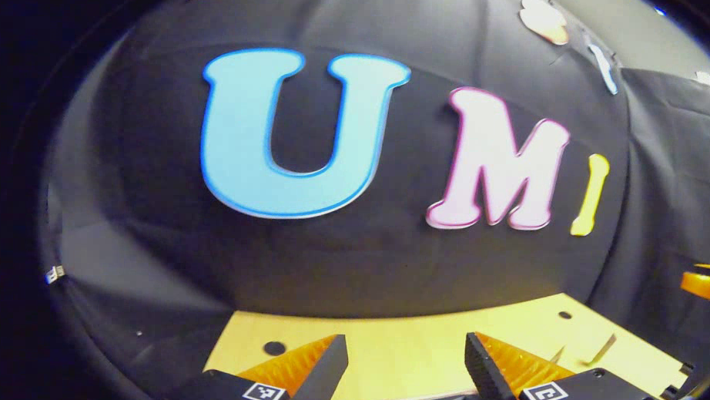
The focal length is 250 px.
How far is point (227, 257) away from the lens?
1.458 feet

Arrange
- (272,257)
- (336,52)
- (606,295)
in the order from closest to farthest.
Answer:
1. (336,52)
2. (272,257)
3. (606,295)

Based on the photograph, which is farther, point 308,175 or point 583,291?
point 583,291

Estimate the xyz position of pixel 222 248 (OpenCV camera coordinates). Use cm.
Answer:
(-27.0, 9.9, 43.6)

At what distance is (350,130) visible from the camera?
38.6cm

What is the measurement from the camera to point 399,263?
47.8 cm

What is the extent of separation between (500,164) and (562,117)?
0.282m

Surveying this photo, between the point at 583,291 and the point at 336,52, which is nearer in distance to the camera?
the point at 336,52

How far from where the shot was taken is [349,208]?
0.431m

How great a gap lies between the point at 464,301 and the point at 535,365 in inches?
21.62

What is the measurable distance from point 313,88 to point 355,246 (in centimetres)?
32.7

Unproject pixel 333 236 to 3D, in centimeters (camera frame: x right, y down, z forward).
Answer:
(-4.0, 7.5, 44.5)

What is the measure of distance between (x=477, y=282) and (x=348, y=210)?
1.243 feet

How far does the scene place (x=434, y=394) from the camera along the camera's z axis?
0.844ft

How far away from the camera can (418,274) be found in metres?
0.492

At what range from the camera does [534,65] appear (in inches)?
15.66

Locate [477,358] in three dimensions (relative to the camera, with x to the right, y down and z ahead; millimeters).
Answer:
(58, 91, 89)

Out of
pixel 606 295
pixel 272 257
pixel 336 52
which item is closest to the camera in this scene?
pixel 336 52

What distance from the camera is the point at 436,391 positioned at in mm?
301

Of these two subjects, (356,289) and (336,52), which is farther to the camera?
(356,289)

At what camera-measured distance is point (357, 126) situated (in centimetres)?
38.6

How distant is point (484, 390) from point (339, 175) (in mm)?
372

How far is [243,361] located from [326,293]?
0.263 m
